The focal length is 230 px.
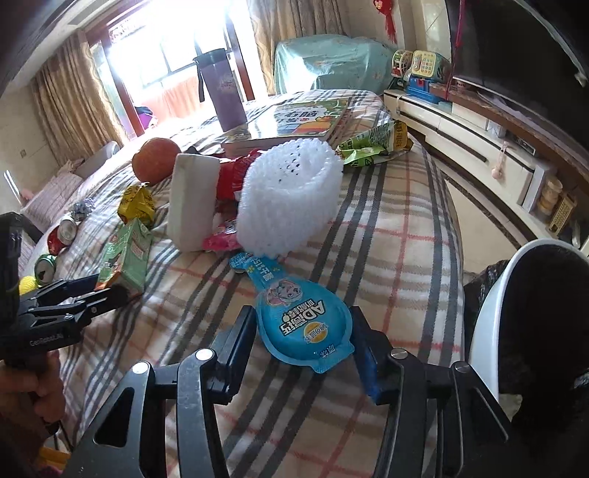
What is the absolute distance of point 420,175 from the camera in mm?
200

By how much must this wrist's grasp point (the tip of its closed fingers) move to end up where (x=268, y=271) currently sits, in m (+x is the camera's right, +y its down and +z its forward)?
(-0.020, -0.025, 0.009)

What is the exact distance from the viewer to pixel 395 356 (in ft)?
0.234

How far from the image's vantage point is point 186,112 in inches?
107.82

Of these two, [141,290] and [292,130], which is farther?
[292,130]

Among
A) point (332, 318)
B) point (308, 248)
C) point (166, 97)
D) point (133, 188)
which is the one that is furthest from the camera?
point (166, 97)

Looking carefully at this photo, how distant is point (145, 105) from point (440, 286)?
4.053 m

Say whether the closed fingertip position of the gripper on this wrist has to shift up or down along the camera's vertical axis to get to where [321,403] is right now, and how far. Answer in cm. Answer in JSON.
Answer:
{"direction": "down", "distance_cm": 4.2}

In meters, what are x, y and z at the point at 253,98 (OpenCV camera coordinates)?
(-0.501, -1.688, 2.024)

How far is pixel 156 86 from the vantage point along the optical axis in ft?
7.507

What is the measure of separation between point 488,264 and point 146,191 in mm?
979

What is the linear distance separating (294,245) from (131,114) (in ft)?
9.384

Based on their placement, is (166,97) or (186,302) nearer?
(186,302)

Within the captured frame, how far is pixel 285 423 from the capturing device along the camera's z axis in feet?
0.307

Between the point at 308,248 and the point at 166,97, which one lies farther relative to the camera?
the point at 166,97

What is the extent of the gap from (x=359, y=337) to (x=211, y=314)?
10.2 centimetres

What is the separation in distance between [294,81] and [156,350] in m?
1.974

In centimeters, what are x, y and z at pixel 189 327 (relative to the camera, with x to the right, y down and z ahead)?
(-7.7, 5.2, 13.9)

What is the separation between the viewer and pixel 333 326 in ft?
0.316

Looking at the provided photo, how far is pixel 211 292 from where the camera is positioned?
15.3 cm

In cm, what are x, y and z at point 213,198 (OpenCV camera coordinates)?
(-6.9, -4.4, 17.1)

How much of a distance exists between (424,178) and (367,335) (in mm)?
184

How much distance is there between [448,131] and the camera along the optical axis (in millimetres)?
863

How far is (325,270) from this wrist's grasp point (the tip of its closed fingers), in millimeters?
36

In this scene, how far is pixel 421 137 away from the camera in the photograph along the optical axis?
1117 millimetres

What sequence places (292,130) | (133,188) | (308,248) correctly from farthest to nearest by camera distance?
1. (292,130)
2. (133,188)
3. (308,248)

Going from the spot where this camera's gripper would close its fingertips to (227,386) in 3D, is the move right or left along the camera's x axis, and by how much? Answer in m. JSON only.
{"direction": "left", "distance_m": 0.025}
